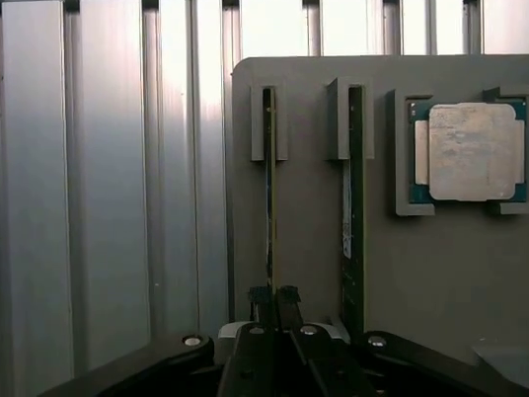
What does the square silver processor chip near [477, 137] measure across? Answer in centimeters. My estimate is 4.2 cm.
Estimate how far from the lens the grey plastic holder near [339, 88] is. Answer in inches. The camera is 6.5 in from the grey plastic holder near [339, 88].
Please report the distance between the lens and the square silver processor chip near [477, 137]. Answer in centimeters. That's 17.0 cm.
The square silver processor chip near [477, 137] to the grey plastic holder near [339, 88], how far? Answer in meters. It's about 0.066 m.
